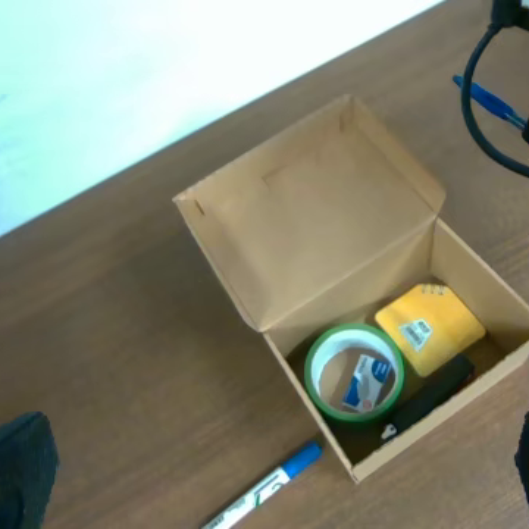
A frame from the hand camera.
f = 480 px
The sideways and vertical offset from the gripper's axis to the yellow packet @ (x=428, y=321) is 5 inches right and 7 inches down.
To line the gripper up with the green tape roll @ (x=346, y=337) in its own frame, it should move 2 inches right and 8 inches down.
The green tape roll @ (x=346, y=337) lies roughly 15 inches from the fingertips.
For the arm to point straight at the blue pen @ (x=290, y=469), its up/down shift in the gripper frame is 11 inches down.
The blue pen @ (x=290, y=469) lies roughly 15 inches from the fingertips.
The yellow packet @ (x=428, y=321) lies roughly 16 inches from the fingertips.
